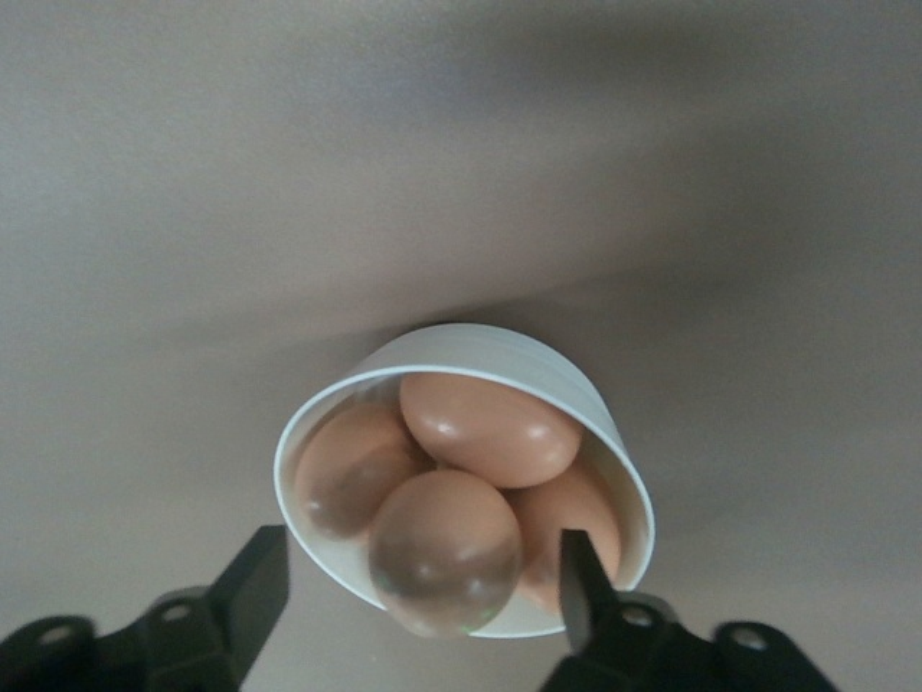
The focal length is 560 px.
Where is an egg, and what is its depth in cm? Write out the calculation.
Position in the image: (444, 552)
Endpoints: (445, 470), (445, 636)
Apparent size = 636 - 470 = 166 px
Physical size ≈ 4.4 cm
Depth = focal length · physical size / apparent size = 560 · 4.4 / 166 = 14.8 cm
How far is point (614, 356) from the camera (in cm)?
18.7
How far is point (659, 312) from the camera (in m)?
0.176
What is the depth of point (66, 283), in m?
0.213
